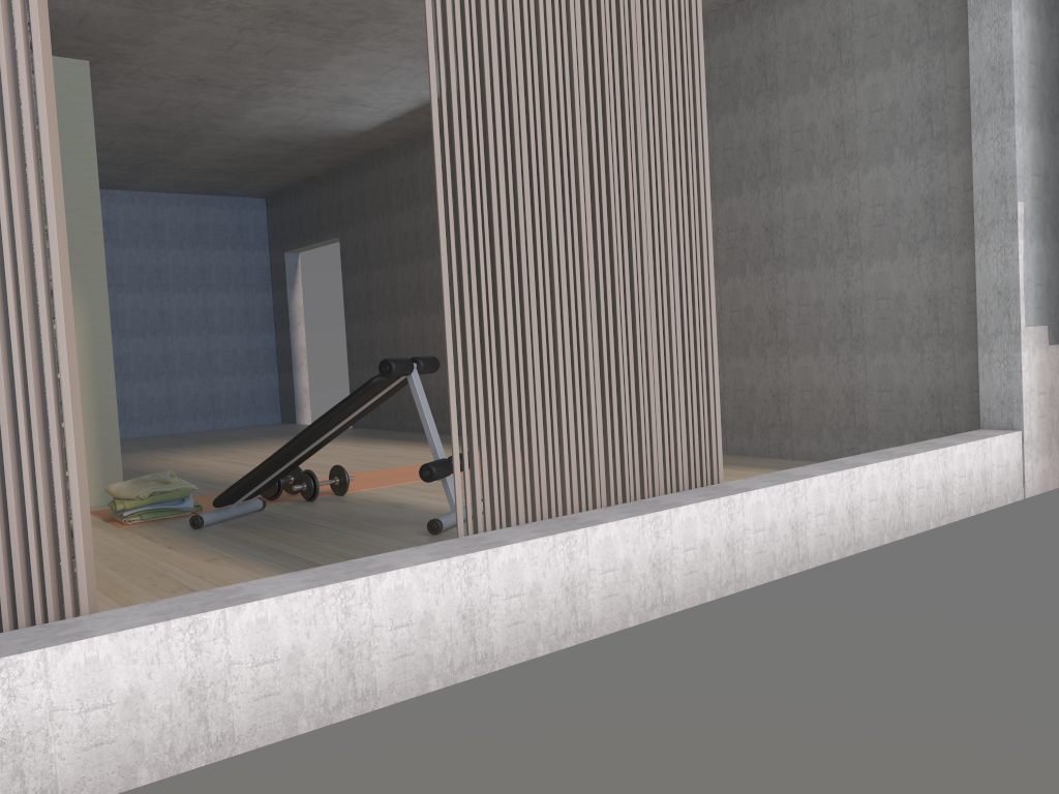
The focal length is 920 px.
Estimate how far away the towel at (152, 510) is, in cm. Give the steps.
Endpoints: (120, 518), (199, 503)
True size: about 41.7 cm
Size in pixels = sqrt((199 - 120)^2 + (518 - 503)^2) = 80 px
Depth = focal length * true size / size in pixels = 920 * 41.7 / 80 = 479.6 cm
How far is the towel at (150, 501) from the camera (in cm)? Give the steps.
Endpoints: (109, 505), (190, 494)
True size: about 42.4 cm
Size in pixels = sqrt((190 - 109)^2 + (505 - 494)^2) = 82 px
Depth = focal length * true size / size in pixels = 920 * 42.4 / 82 = 475.7 cm
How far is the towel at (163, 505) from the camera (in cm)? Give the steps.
Endpoints: (113, 515), (193, 501)
True size: about 41.7 cm
Size in pixels = sqrt((193 - 113)^2 + (515 - 501)^2) = 81 px
Depth = focal length * true size / size in pixels = 920 * 41.7 / 81 = 473.6 cm
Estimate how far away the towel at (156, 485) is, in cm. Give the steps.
Endpoints: (107, 493), (184, 479)
True size: about 40.5 cm
Size in pixels = sqrt((184 - 107)^2 + (493 - 479)^2) = 78 px
Depth = focal length * true size / size in pixels = 920 * 40.5 / 78 = 477.7 cm
